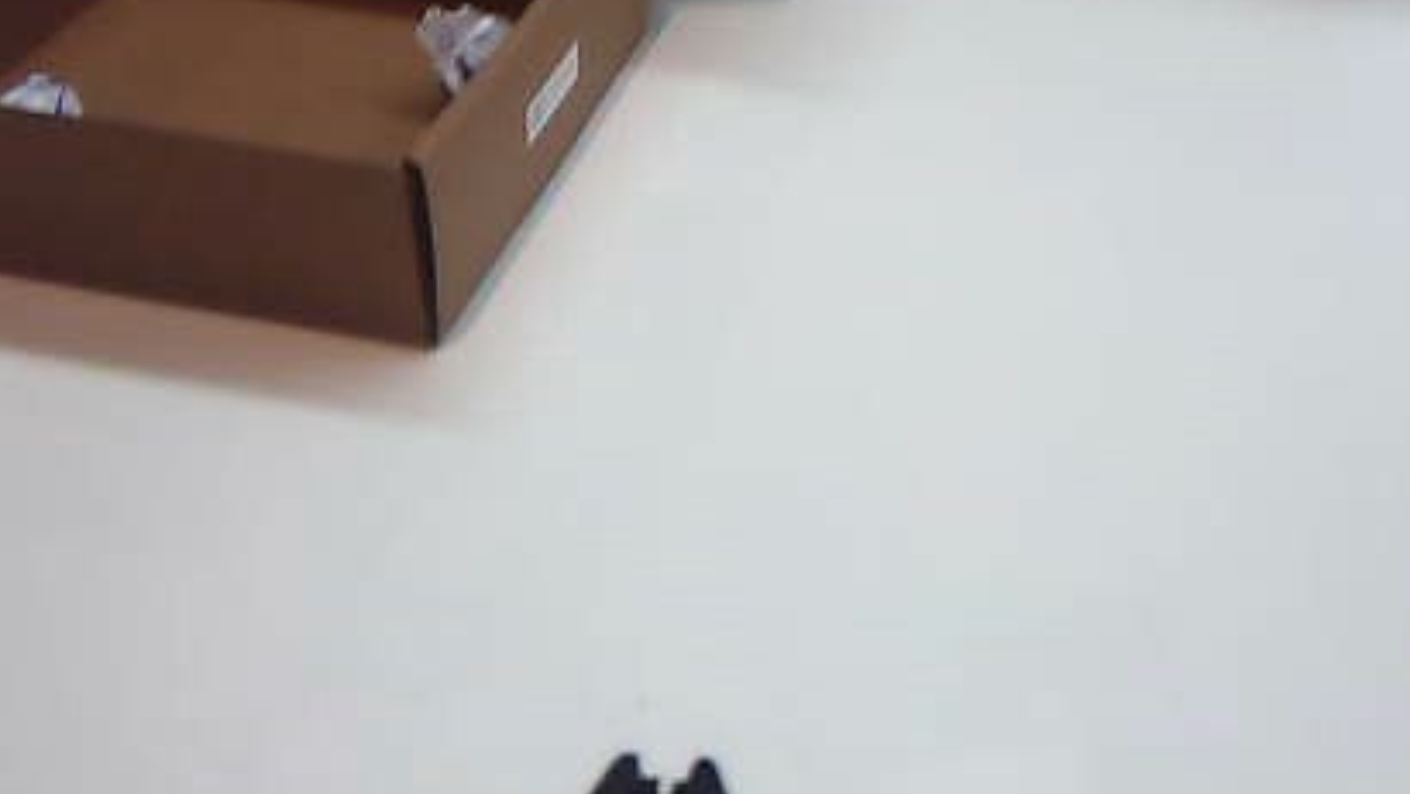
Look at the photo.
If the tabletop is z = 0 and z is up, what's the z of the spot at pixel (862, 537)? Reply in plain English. Measured up from the tabletop, the spot at pixel (862, 537) is at 0.0 centimetres.
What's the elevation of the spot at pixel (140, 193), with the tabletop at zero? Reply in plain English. Measured up from the tabletop, the spot at pixel (140, 193) is at 3.9 centimetres.
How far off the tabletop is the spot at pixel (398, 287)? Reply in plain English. Relative to the tabletop, the height of the spot at pixel (398, 287) is 2.2 centimetres.
